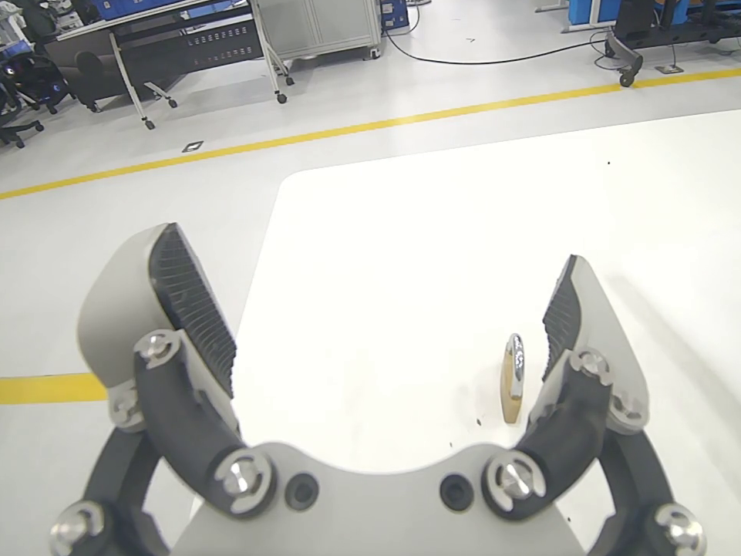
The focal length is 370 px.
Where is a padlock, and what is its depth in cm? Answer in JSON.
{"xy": [514, 378], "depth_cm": 24.2}
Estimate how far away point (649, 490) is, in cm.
7.0
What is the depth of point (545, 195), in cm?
41.0
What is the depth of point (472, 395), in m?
0.28
